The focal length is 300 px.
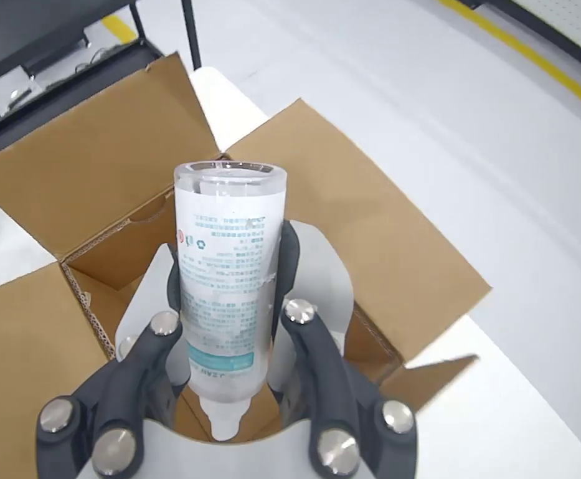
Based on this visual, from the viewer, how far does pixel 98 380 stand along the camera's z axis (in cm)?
7.2

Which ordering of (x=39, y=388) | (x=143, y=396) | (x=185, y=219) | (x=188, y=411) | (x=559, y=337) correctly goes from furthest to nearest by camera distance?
1. (x=559, y=337)
2. (x=188, y=411)
3. (x=39, y=388)
4. (x=185, y=219)
5. (x=143, y=396)

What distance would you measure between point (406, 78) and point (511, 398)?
145.7 centimetres

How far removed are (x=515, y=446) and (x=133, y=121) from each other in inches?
24.54

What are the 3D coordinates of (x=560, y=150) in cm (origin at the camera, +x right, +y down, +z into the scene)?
(121.9, -39.9, 144.9)

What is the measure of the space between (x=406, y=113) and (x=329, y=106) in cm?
35.4

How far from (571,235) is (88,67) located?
1.879 metres

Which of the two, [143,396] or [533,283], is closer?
[143,396]

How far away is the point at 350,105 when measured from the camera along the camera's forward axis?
1390 mm

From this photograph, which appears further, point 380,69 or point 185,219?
point 380,69

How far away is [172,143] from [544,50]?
7.299ft

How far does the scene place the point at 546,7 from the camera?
5.129 ft

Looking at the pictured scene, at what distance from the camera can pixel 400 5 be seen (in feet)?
5.451

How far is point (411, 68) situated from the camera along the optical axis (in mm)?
1512

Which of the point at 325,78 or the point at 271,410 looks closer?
the point at 271,410

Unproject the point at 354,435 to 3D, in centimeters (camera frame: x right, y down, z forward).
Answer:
(1.3, 4.1, 6.5)

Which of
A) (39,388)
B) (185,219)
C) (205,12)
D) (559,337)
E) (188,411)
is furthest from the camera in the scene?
(205,12)

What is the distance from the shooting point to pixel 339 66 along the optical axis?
1461 millimetres

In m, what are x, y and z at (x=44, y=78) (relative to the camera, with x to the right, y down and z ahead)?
(-1.128, -0.740, 1.170)

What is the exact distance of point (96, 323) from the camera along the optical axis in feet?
0.917

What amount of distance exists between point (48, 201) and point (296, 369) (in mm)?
293

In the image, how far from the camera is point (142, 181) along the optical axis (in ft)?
0.982

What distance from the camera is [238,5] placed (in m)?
1.526
